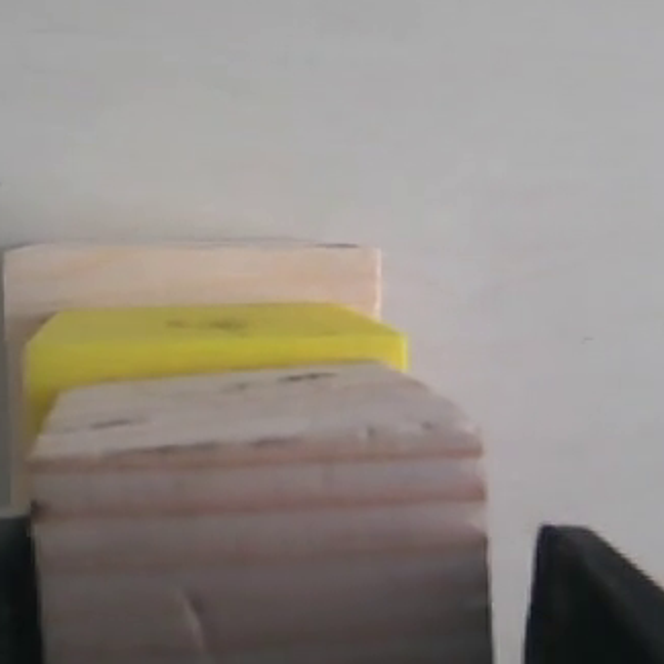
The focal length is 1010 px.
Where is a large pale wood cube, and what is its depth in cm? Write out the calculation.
Location: (263, 546)
Edges: (46, 634), (489, 595)
Size in pixels = √((489 - 46)² + (634 - 595)²) = 445 px
True size ≈ 4.8 cm
Distance = focal length × true size / size in pixels = 1010 × 4.8 / 445 = 10.9 cm
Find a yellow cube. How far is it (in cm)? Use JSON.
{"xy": [80, 347], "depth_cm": 15.3}
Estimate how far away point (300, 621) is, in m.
0.109
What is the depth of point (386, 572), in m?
0.110
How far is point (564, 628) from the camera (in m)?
0.107
